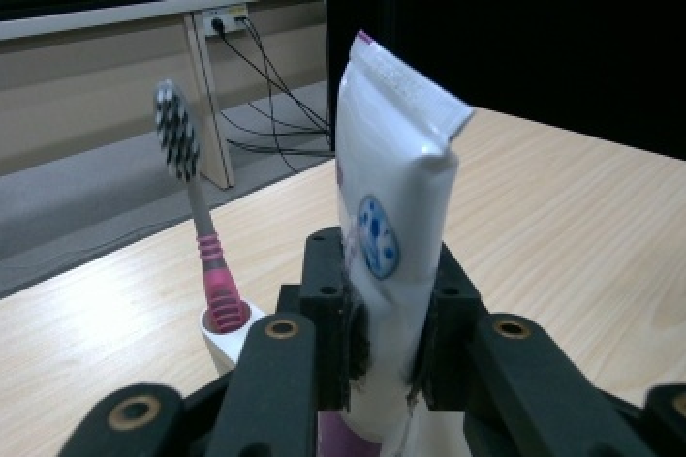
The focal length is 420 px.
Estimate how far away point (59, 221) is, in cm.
162.4
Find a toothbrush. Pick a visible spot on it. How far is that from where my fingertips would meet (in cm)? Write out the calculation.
Where the fingertips would meet: at (372, 260), depth: about 11.4 cm
Toothbrush: at (175, 121), depth: about 12.8 cm
Forward = object depth - fingertip depth = 12.8 - 11.4 = 1.4 cm
Right of the fingertips: about -5.9 cm
Down from the fingertips: about -4.2 cm
Total distance = sqrt(forward^2 + right^2 + down^2) = sqrt(1.4^2 + (-5.9)^2 + (-4.2)^2) = 7.4 cm
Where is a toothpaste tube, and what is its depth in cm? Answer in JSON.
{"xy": [417, 167], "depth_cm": 6.2}
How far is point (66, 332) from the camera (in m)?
0.296
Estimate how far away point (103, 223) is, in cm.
160.0
